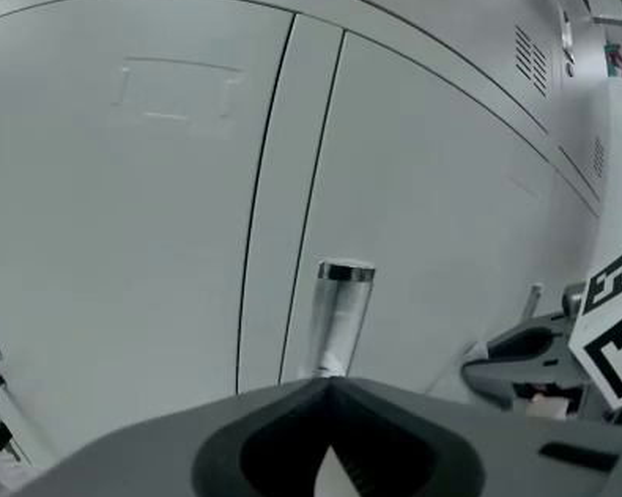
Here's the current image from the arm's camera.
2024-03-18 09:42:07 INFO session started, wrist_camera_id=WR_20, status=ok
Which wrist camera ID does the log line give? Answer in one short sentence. The wrist camera ID is WR_20.
From the camera's point of view, is the spot at (488, 165) more than 0.091 m away? (Y/N) Y
Estimate the distance between the camera and the spot at (314, 239). Give it in meters. Tell me briefly. 0.143 m.
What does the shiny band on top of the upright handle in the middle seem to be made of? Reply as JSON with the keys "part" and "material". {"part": "shiny band on the handle", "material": "metal"}
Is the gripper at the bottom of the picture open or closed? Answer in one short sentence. The gripper looks closed, with its fingertips meeting.
Would the chrome recessed handle @ (337, 318) be more than 0.1 m from the camera in this shot? (Y/N) Y
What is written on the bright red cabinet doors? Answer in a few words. The doors are pale grey-white, not red.
distance camera the spot at (413, 408)
Give it in meters. Tell me briefly. Close to 0.068 m.
